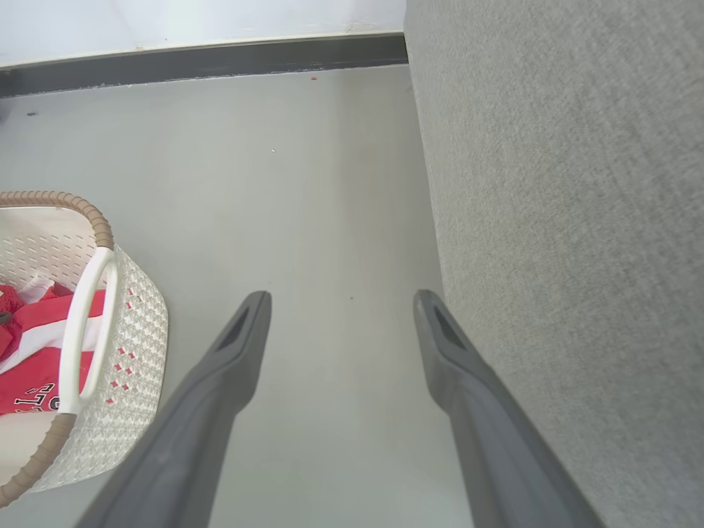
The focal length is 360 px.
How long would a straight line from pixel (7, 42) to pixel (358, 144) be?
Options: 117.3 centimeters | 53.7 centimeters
53.7 centimeters
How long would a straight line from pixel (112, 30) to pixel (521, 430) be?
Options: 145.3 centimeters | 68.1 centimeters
68.1 centimeters
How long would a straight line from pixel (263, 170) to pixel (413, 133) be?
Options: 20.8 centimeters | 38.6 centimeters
20.8 centimeters
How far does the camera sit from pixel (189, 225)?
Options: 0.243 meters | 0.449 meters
0.449 meters
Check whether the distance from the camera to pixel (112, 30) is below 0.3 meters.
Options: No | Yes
No
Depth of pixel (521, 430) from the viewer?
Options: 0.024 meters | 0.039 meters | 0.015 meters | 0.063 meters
0.063 meters
